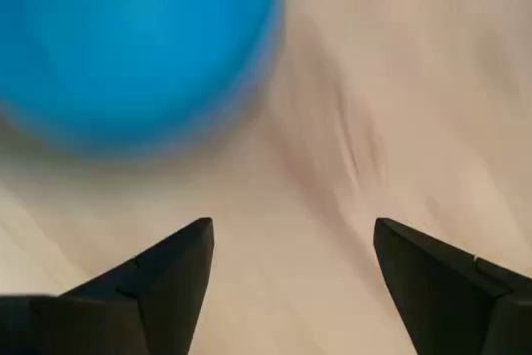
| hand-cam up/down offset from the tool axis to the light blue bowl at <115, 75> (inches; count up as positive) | +2 |
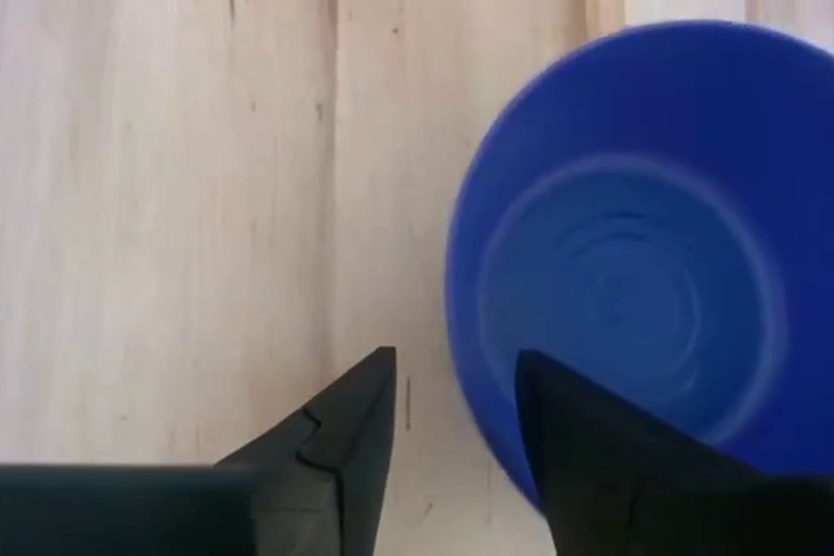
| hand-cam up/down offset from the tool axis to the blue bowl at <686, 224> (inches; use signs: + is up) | +1 |
